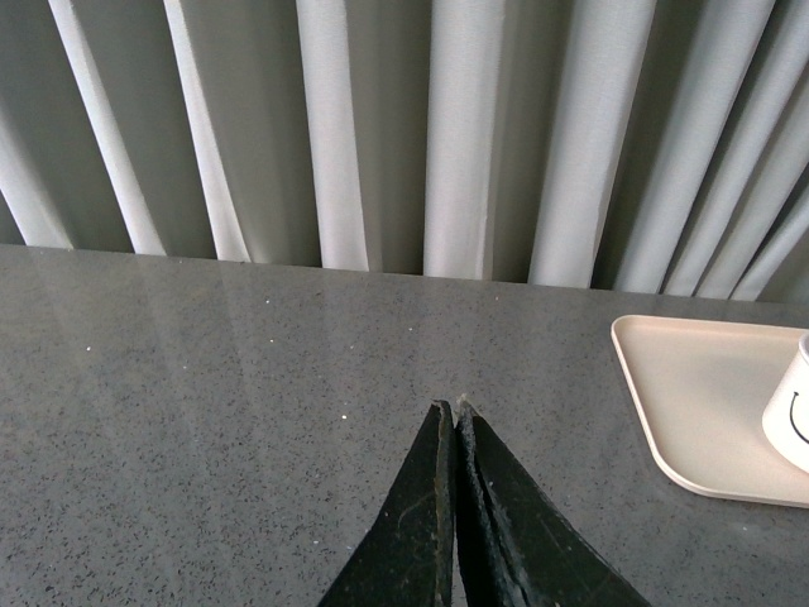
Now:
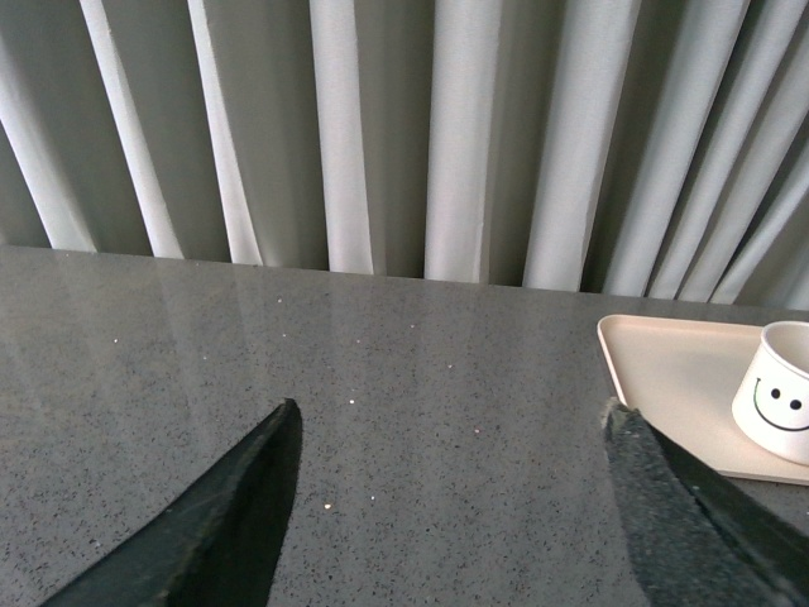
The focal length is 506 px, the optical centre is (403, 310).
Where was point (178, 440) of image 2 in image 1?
[152, 464]
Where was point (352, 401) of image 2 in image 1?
[344, 416]
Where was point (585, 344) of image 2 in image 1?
[598, 348]
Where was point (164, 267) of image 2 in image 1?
[145, 265]
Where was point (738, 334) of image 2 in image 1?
[764, 336]
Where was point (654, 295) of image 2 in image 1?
[670, 291]
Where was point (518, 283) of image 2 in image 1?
[524, 279]
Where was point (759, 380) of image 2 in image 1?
[796, 394]
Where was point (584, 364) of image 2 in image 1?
[597, 372]
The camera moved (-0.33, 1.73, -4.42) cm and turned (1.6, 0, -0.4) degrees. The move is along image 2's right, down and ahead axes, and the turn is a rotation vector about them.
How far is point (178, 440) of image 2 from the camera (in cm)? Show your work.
In image 1: (152, 464)
Lens distortion: small
With the camera's turn undone = (152, 464) rotated by (-1.6, 0, 0.4) degrees = (149, 478)
Shift in y = 478 - 440 = 38 px
Pixels from centre = 478 - 310 = 168 px
Depth = (focal length * move down - pixels from centre * move ahead) / shift = (506 * 1.73 - 168 * (-4.42)) / 38 = (875.38 - (-742.56)) / 38 = 1617.94 / 38 = 42.6 cm
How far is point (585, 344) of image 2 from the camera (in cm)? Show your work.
In image 1: (598, 348)
Lens distortion: small
With the camera's turn undone = (598, 348) rotated by (-1.6, 0, 0.4) degrees = (598, 364)
Shift in y = 364 - 344 = 20 px
Pixels from centre = 364 - 310 = 54 px
Depth = (focal length * move down - pixels from centre * move ahead) / shift = (506 * 1.73 - 54 * (-4.42)) / 20 = (875.38 - (-238.68)) / 20 = 1114.06 / 20 = 55.7 cm
